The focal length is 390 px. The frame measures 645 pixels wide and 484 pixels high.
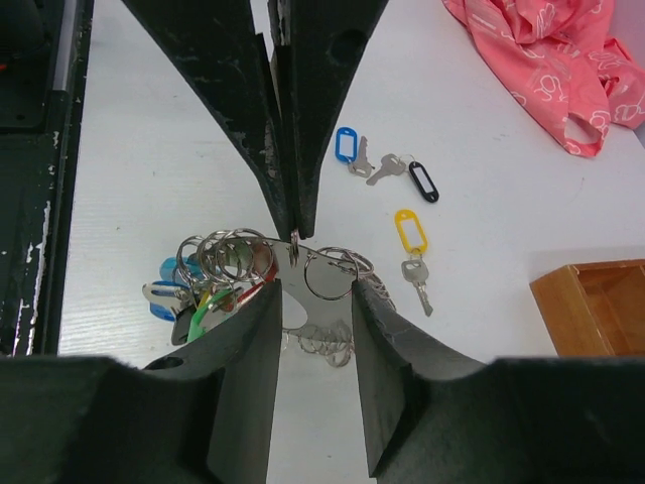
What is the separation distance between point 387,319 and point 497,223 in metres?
0.352

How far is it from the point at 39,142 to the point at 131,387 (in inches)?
14.50

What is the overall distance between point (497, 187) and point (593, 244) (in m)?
0.124

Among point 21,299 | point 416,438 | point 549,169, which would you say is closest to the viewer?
point 416,438

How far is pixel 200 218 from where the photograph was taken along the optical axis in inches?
12.87

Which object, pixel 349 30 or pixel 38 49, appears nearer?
pixel 349 30

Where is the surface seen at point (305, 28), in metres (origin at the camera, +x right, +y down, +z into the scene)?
(-0.003, -0.039, 0.071)

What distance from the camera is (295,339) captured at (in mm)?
301

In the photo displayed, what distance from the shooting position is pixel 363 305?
0.116m

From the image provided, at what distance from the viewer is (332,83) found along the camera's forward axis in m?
0.085

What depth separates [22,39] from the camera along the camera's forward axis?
33.3cm

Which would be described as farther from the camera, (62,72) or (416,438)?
(62,72)

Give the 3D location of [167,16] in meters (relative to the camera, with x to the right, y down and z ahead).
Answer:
(-0.025, -0.037, 0.063)

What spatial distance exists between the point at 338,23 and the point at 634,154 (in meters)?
0.631

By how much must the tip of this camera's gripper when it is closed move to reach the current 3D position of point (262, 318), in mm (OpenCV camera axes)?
(-14, 3, -45)

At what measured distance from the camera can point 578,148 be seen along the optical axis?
0.498 metres

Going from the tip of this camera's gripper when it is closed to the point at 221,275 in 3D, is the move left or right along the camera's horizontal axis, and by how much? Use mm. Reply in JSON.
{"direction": "left", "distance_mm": 41}

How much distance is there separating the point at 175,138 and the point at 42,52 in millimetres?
141

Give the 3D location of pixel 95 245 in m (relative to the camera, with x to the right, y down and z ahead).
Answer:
(-0.172, 0.002, 0.296)

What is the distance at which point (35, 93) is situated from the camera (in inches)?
13.11

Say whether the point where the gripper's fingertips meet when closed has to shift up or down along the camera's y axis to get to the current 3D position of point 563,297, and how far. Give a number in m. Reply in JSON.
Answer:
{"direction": "down", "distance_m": 0.032}

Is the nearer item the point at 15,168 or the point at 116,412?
the point at 116,412

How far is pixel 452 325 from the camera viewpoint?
0.342 meters

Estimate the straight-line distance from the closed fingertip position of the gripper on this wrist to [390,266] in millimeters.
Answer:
212

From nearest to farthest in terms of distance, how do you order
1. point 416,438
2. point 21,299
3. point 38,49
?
point 416,438 < point 21,299 < point 38,49

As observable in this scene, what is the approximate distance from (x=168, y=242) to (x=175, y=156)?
8.5 cm

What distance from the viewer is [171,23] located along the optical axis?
64mm
